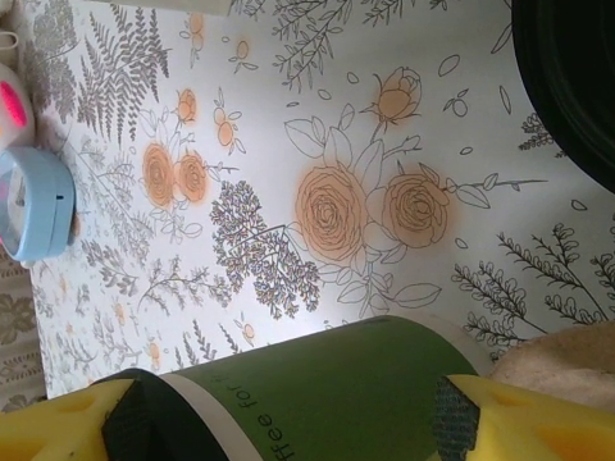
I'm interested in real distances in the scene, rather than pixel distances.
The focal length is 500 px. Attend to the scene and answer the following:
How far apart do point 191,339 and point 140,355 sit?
0.089m

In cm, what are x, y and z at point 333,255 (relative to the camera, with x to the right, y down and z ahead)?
(1.1, 1.0, 20.8)

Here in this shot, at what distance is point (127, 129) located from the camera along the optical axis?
33.0 cm

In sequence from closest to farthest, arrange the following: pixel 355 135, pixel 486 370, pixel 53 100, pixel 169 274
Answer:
pixel 486 370
pixel 355 135
pixel 169 274
pixel 53 100

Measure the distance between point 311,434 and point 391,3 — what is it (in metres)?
0.137

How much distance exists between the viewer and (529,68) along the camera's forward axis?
11.0 cm

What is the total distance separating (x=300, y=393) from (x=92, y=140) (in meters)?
0.327

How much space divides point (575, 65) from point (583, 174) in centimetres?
3.9

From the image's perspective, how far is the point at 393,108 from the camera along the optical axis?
174 millimetres

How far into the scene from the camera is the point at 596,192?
0.133m

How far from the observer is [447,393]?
0.088m

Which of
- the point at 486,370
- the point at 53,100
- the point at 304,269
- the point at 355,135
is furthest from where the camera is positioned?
the point at 53,100

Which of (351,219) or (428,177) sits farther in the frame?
(351,219)

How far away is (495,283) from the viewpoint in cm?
15.9

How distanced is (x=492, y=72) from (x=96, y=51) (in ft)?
0.977

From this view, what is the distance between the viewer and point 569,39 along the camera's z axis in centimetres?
10.5

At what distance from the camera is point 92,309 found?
0.439 metres

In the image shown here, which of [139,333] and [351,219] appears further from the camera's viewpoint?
[139,333]

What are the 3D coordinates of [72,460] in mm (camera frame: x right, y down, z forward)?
(-30, 30, 64)

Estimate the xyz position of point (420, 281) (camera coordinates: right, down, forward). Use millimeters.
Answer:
(40, 18, 179)

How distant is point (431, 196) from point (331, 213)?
0.048 m

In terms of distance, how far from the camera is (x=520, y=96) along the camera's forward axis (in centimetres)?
14.2
